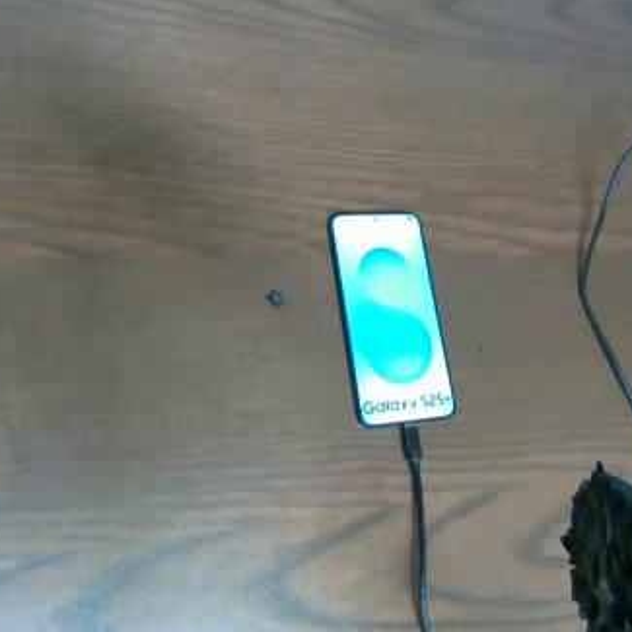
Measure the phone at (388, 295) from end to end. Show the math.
Actual span ≈ 15.7 cm
Edge pixels: (376, 212), (407, 420)
Span in the image = sqrt((407 - 376)^2 + (420 - 212)^2) = 210 px
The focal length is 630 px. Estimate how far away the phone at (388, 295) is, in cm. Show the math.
Distance from the camera = focal length * actual span / span in the image = 630 * 15.7 / 210 = 47.1 cm
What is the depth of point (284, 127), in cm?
49.8
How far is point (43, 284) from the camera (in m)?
0.41
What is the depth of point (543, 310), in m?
0.52
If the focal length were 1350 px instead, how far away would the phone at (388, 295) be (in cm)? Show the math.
Distance from the camera = focal length * actual span / span in the image = 1350 * 15.7 / 210 = 100.9 cm
